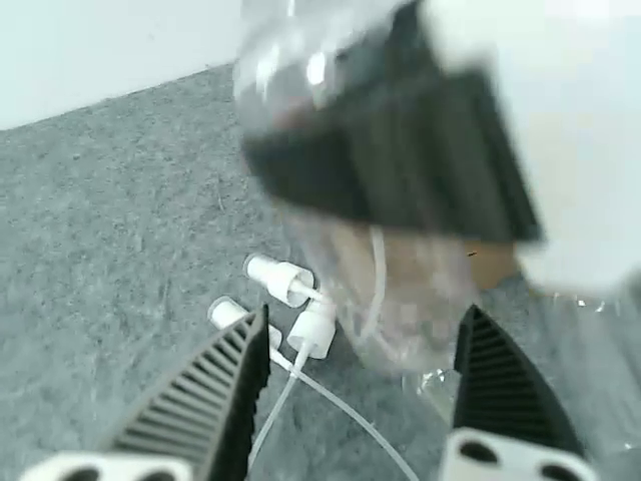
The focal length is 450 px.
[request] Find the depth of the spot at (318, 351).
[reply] 235 mm
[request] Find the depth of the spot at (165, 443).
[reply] 78 mm
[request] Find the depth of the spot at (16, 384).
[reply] 257 mm
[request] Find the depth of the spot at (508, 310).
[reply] 246 mm
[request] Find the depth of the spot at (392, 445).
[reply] 215 mm
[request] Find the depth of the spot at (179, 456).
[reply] 75 mm
